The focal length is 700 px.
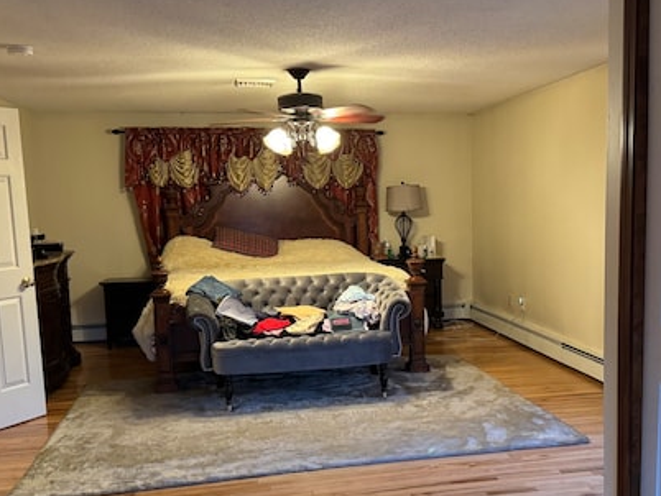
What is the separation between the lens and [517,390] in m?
4.73

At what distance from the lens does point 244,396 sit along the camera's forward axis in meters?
4.80

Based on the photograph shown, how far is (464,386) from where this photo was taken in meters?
4.83

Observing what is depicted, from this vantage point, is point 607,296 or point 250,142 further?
point 250,142

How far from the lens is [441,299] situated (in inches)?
283

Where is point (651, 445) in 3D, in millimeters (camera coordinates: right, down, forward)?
(1011, 622, 2097)

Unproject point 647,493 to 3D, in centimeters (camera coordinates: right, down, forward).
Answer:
(101, 79, 213)

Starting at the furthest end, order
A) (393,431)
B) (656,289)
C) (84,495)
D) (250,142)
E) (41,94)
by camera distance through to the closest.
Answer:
(250,142), (41,94), (393,431), (84,495), (656,289)

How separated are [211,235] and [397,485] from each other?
13.2 feet

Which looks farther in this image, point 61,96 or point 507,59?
point 61,96

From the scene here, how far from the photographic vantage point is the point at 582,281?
5.09m

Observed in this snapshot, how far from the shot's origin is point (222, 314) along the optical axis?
15.9 ft

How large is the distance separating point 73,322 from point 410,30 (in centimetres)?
467

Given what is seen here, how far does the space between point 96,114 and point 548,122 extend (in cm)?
411

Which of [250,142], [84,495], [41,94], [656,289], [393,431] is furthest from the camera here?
[250,142]

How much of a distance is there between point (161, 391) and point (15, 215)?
1505mm

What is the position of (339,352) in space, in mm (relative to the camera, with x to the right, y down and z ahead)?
(62, 687, 4537)

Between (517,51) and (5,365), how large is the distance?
367 cm

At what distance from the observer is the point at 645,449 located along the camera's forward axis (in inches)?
83.7

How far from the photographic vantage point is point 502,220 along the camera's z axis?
259 inches

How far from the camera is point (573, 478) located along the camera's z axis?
3235 millimetres

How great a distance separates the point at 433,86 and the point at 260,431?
2943mm

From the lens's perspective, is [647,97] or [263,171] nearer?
[647,97]
